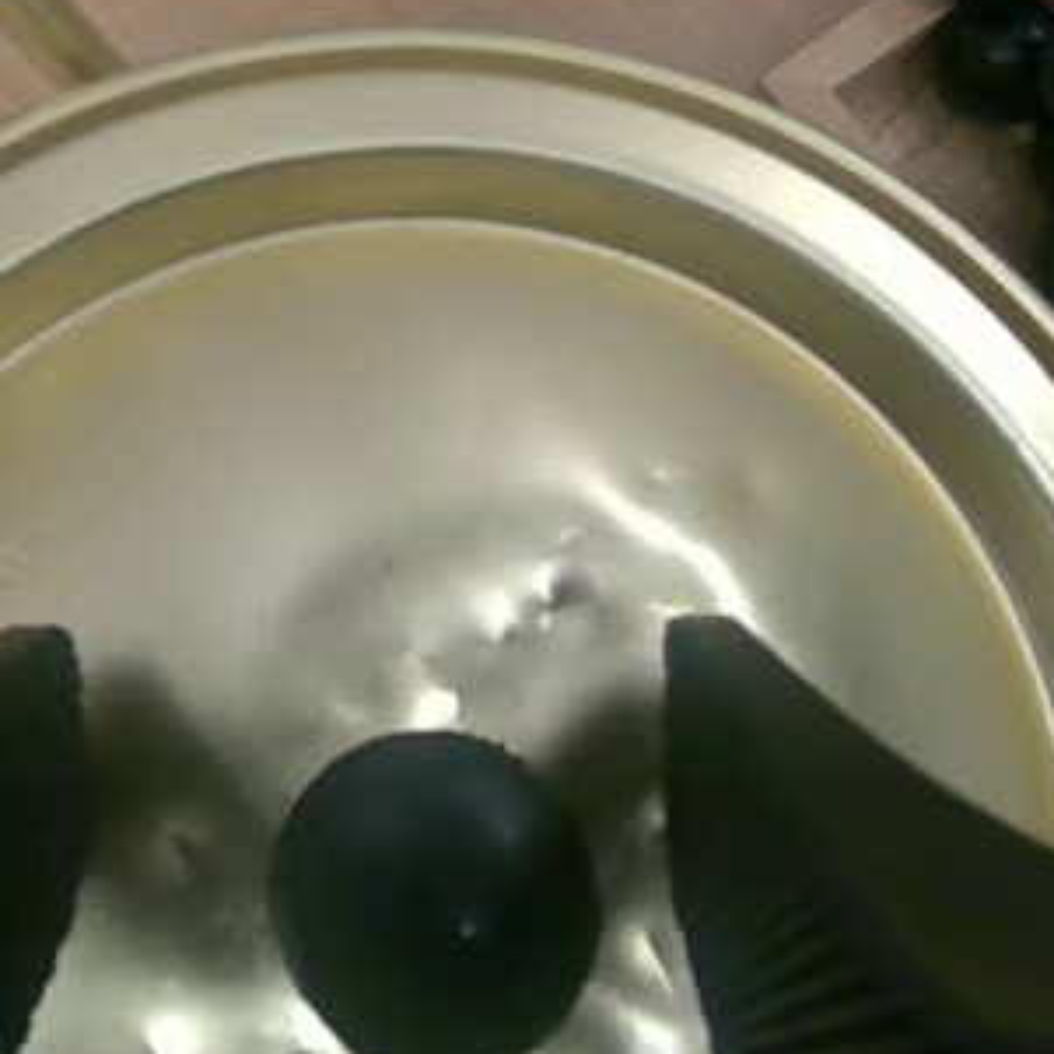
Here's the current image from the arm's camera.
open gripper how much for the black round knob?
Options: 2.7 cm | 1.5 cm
2.7 cm
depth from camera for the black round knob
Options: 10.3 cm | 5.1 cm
10.3 cm
